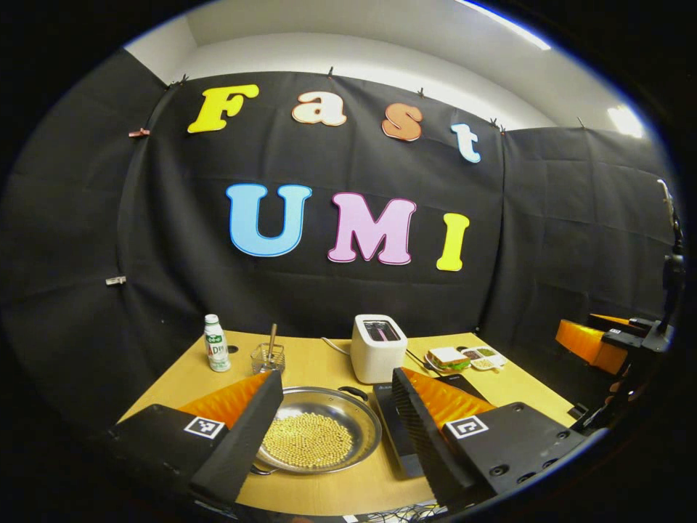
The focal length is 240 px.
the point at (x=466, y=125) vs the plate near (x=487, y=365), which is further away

the point at (x=466, y=125)

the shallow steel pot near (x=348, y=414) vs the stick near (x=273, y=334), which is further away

the stick

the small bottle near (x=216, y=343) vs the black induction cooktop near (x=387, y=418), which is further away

the small bottle

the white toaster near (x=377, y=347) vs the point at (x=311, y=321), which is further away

the point at (x=311, y=321)

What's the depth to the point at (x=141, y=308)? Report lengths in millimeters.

roughly 670 millimeters

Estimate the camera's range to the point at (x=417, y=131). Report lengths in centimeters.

roughly 90.7 centimeters

